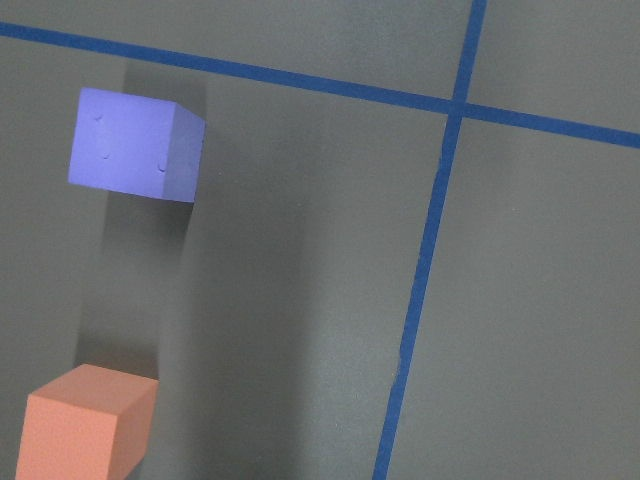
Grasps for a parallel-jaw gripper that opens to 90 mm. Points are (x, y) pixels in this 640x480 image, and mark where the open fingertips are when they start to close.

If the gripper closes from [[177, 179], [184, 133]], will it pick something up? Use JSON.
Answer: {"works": false, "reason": "too_narrow"}

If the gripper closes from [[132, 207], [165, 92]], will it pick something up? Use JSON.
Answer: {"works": true}

